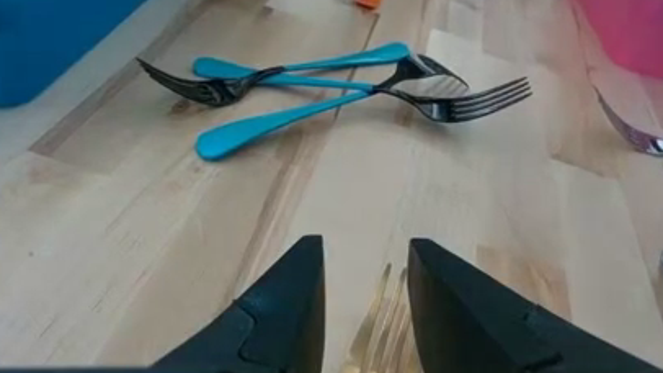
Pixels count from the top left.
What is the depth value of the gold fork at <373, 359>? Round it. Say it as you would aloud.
twenty centimetres
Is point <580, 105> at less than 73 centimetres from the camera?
yes
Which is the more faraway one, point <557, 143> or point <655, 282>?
point <557, 143>
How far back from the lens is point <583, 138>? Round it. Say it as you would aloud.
thirty-five centimetres
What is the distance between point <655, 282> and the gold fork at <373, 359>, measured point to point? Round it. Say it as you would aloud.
sixteen centimetres
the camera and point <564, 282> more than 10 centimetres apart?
yes
